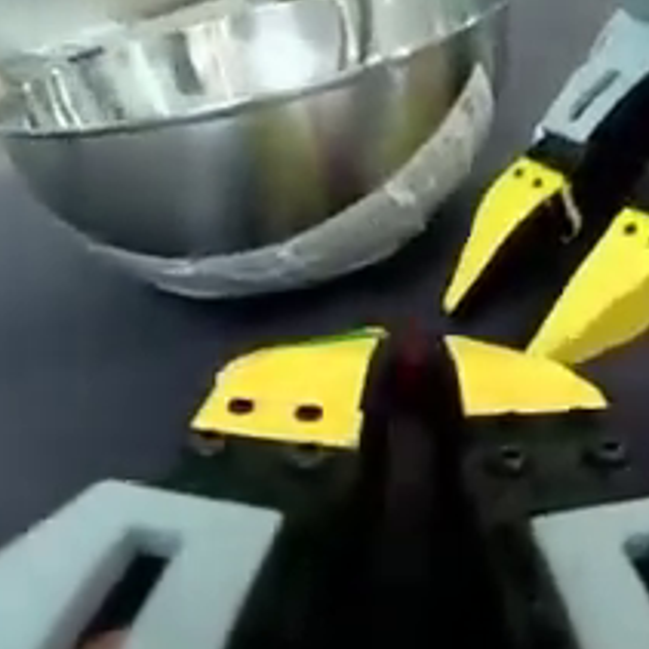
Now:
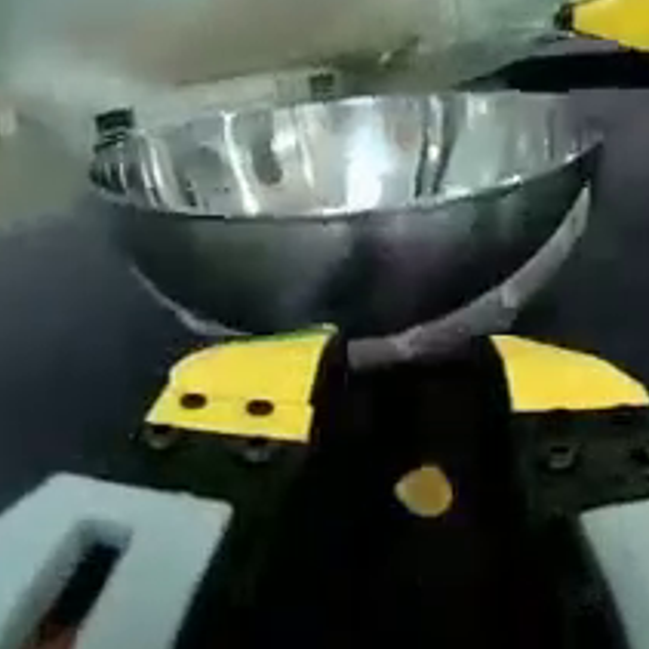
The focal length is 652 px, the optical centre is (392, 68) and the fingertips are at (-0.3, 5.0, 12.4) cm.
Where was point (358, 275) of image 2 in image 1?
[257, 178]
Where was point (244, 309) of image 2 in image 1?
[148, 229]
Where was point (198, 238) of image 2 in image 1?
[92, 154]
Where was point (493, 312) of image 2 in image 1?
[387, 213]
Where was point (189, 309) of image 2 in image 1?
[88, 233]
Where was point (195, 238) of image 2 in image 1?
[89, 154]
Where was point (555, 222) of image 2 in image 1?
[447, 104]
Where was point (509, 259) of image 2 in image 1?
[402, 150]
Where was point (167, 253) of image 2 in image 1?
[62, 174]
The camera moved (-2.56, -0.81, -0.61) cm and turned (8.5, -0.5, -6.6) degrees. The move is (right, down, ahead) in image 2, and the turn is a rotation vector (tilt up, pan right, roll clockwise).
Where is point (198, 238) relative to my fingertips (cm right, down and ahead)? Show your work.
In image 1: (92, 154)
Lens distortion: too large to triangulate
Depth ≈ 17.3 cm
Right of the camera ≈ -5.4 cm
Down from the camera ≈ 4.8 cm
From the fingertips = (right, down, depth) − fingertips = (-5.4, 4.8, 17.3) − (-0.3, 5.0, 12.4) = (-5.1, -0.2, 4.9) cm
Between the fingers? no
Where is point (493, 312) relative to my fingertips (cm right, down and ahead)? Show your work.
In image 1: (387, 213)
Lens distortion: too large to triangulate
Depth ≈ 18.9 cm
Right of the camera ≈ 3.1 cm
Down from the camera ≈ 7.5 cm
From the fingertips = (right, down, depth) − fingertips = (3.1, 7.5, 18.9) − (-0.3, 5.0, 12.4) = (3.4, 2.5, 6.5) cm
Between the fingers? no
